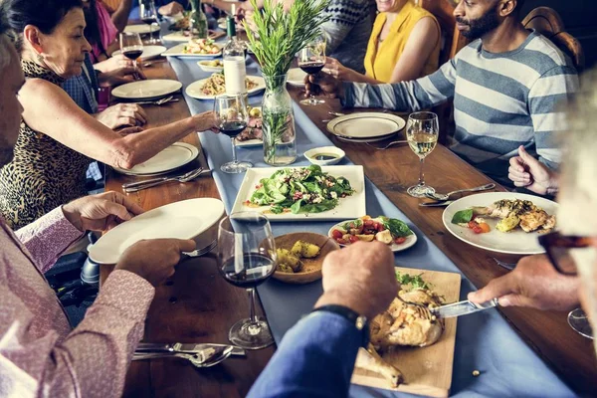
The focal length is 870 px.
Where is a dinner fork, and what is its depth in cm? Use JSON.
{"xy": [161, 181], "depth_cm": 190.1}
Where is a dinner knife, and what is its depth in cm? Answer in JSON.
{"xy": [184, 347], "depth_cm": 131.6}
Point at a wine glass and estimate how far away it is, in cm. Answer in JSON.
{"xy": [247, 270], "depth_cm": 128.5}
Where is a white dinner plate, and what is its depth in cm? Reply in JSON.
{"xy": [158, 227], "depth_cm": 163.5}
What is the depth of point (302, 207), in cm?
169.0
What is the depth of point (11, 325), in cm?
121.8
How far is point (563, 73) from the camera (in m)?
1.984
